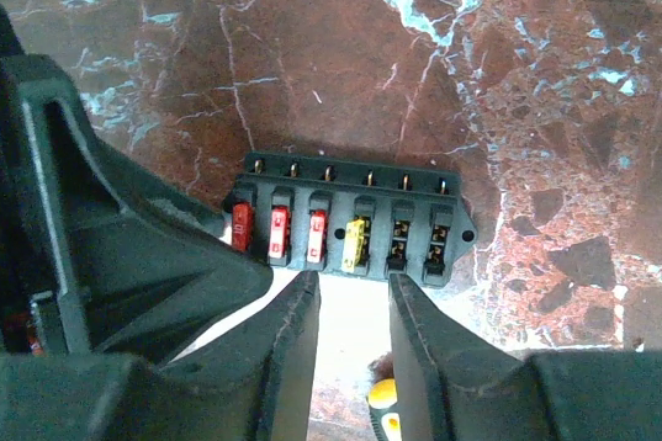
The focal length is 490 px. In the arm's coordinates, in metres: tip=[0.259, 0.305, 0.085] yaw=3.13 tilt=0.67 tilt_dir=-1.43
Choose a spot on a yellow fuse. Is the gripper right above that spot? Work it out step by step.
Yellow fuse: pixel (355, 230)
Where the gripper would land: (358, 240)
Gap right in the image: about -0.001 m
Gap up in the image: about 0.004 m
Image right, in the arm's axes = (cos(yaw), sin(yaw)) = (cos(3.13), sin(3.13)) = (-1.000, 0.012)
Image up, in the arm's axes = (-sin(yaw), cos(yaw)) = (-0.012, -1.000)
Move = gap right * image right + gap up * image up = -0.001 * (-1.000, 0.012) + 0.004 * (-0.012, -1.000) = (0.001, -0.004) m
New position = tip + move = (0.259, 0.305) + (0.001, -0.004) = (0.260, 0.301) m
Length of the move = sqrt(0.001^2 + (-0.004)^2) = 0.004 m
Lined up (within 0.02 m)? 0.004 < 0.02, so yes
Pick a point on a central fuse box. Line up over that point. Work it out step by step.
Central fuse box: pixel (322, 213)
Where the gripper would land: (358, 240)
Gap right in the image: about -0.014 m
Gap up in the image: about 0.011 m
Image right, in the arm's axes = (cos(yaw), sin(yaw)) = (cos(3.13), sin(3.13)) = (-1.000, 0.012)
Image up, in the arm's axes = (-sin(yaw), cos(yaw)) = (-0.012, -1.000)
Move = gap right * image right + gap up * image up = -0.014 * (-1.000, 0.012) + 0.011 * (-0.012, -1.000) = (0.014, -0.011) m
New position = tip + move = (0.259, 0.305) + (0.014, -0.011) = (0.273, 0.294) m
Length of the move = sqrt(0.014^2 + (-0.011)^2) = 0.018 m
Lined up already (within 0.02 m)? 0.018 < 0.02, so yes
